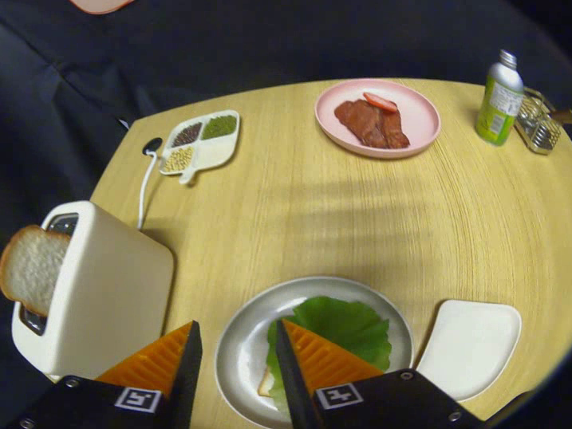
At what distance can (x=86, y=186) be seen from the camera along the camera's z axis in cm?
77.1

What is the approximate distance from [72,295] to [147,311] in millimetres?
115

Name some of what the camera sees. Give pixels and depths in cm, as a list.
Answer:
- grey plate (242,352): 25.3 cm

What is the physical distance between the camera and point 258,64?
0.577 metres

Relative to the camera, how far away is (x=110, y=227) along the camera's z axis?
0.738ft

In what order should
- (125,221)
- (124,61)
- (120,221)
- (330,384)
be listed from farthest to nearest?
1. (124,61)
2. (125,221)
3. (120,221)
4. (330,384)

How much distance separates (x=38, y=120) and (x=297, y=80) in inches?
33.92

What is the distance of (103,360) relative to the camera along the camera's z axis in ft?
0.587

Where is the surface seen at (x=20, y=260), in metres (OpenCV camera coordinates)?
(-0.241, 0.049, 0.143)

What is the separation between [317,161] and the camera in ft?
1.291

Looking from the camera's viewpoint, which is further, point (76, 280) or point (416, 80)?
point (416, 80)

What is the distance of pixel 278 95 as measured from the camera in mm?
519

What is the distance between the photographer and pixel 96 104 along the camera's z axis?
2.222 ft

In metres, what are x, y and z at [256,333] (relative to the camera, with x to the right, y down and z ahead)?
(-0.028, 0.153, 0.264)

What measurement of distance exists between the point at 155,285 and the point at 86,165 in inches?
31.18

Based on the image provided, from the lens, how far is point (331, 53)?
504 millimetres

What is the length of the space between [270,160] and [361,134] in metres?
0.154
